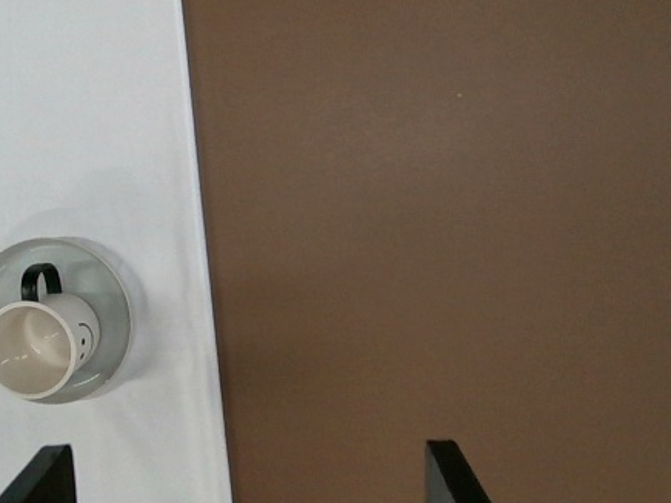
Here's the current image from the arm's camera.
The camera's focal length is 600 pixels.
(1) Camera-to-spot at [151, 414] range? I need it in millimetres.
Solution: 655 mm.
(2) Please tell me the depth of the mug at [31, 348] as seen from the camera. I need it in millimetres.
Solution: 641 mm.
(3) How far are the mug at [31, 348] and the gray plate at [97, 274] from each other? I need it in millimetres.
Solution: 115 mm.
(4) So how far away from us is the gray plate at [97, 274] in this picture? I need it in millimetres.
Solution: 634 mm.
(5) Depth to the spot at [560, 125], please. I need it in millimetres.
Solution: 637 mm.
(6) Say whether the spot at [299, 386] is located less than 1000 mm from the camera that shot this.
Solution: Yes.
(7) Under 300 mm from the camera, the spot at [323, 397]?
Solution: No.
